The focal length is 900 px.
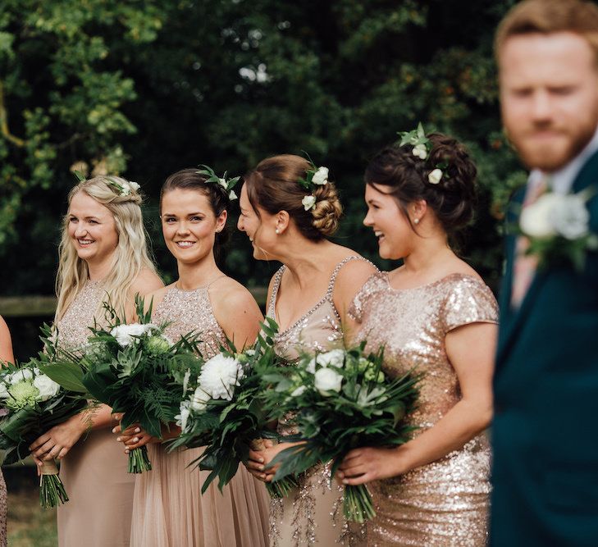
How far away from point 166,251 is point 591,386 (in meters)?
8.45

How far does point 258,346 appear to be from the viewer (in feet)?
12.1

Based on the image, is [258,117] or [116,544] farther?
[258,117]

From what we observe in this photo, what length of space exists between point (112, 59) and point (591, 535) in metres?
9.00

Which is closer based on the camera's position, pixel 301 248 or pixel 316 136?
pixel 301 248

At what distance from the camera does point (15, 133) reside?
10.2 m

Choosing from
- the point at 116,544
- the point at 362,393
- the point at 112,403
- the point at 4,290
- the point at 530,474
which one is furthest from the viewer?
the point at 4,290

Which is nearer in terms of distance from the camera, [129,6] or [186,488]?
[186,488]

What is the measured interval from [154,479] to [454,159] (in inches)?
87.0

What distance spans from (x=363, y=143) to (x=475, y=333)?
23.1 feet

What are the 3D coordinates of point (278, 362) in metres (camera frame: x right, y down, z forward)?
(-0.08, 0.36, 3.64)

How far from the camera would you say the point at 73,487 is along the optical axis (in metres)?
4.81

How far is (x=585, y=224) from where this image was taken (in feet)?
5.90

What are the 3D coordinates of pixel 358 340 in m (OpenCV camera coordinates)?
(0.22, 0.25, 3.36)

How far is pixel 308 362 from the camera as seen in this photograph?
9.92 feet

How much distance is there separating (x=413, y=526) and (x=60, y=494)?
7.35ft

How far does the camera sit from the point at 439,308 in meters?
3.13

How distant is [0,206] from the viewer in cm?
943

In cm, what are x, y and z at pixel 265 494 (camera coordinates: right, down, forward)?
(-17, 115, 464)

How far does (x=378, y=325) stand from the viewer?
10.8ft

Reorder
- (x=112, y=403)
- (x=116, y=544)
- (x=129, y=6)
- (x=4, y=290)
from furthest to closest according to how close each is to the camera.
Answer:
(x=4, y=290) → (x=129, y=6) → (x=116, y=544) → (x=112, y=403)

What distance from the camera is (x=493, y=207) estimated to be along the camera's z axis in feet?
28.7

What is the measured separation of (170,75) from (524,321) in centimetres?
842
